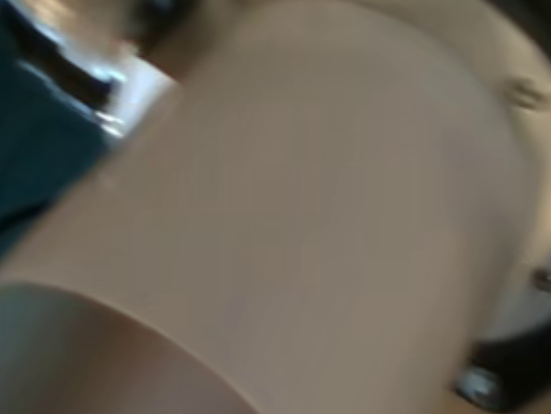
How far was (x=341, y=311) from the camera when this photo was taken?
0.222 metres

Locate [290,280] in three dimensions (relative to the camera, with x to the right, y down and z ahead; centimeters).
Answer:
(0.3, 1.3, 22.0)

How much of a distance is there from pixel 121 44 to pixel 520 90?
9.1cm

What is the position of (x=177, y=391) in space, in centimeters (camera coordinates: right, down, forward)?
(-1.6, 3.1, 19.9)

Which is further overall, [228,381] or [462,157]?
[462,157]

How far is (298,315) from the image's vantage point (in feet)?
0.710

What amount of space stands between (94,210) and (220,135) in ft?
0.099

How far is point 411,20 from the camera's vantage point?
269 millimetres

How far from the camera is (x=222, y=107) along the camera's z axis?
0.813 feet

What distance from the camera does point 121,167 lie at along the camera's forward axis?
0.242m

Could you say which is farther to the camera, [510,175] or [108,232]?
[510,175]

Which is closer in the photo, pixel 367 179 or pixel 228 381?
pixel 228 381

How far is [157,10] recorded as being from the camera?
0.283 m

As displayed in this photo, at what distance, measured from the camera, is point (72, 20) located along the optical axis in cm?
29.0

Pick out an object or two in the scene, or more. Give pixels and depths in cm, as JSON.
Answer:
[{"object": "white arm segment", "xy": [274, 343], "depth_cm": 21.1}]

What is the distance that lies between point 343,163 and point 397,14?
0.047 m

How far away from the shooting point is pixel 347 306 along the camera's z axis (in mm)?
223

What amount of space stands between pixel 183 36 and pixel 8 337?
98mm
